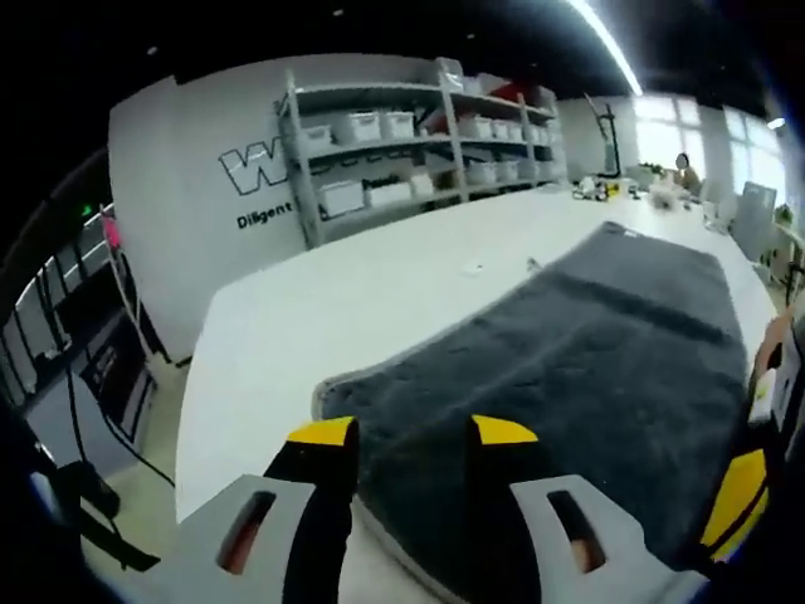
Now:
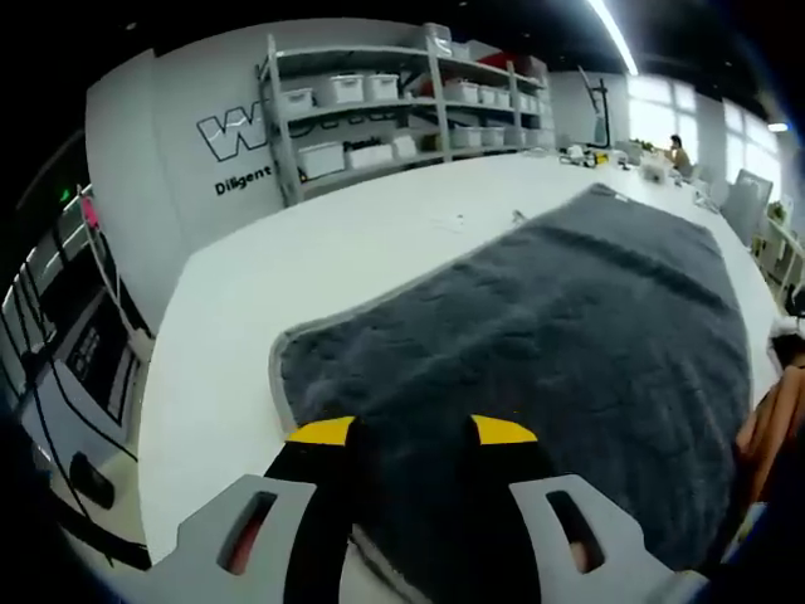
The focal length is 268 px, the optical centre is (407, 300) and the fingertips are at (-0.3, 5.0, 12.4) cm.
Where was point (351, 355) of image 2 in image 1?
[382, 402]
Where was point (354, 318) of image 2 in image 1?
[384, 370]
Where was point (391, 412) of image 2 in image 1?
[415, 449]
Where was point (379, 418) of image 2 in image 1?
[405, 455]
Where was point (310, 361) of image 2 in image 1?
[347, 406]
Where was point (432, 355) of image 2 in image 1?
[452, 402]
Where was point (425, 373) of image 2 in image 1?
[446, 418]
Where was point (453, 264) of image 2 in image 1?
[473, 319]
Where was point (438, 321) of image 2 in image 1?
[459, 371]
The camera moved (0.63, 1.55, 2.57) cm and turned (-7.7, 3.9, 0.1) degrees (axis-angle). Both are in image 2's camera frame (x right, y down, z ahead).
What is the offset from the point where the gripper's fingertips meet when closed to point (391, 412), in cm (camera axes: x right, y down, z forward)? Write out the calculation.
Match in image 1: (415, 449)
Lens distortion: too large to triangulate
Depth by eye ~ 13.5 cm
Right of the camera ~ -0.8 cm
Down from the camera ~ 6.0 cm
Offset = (right, down, depth) - fingertips = (-0.8, 6.0, 13.5) - (-0.3, 5.0, 12.4) = (-0.5, 1.0, 1.1) cm
Between the fingers? maybe
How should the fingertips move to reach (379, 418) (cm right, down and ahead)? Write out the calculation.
Match in image 1: (405, 455)
Lens distortion: too large to triangulate
Depth by eye ~ 13.3 cm
Right of the camera ~ -1.5 cm
Down from the camera ~ 6.3 cm
Offset = (right, down, depth) - fingertips = (-1.5, 6.3, 13.3) - (-0.3, 5.0, 12.4) = (-1.2, 1.3, 0.9) cm
Between the fingers? maybe
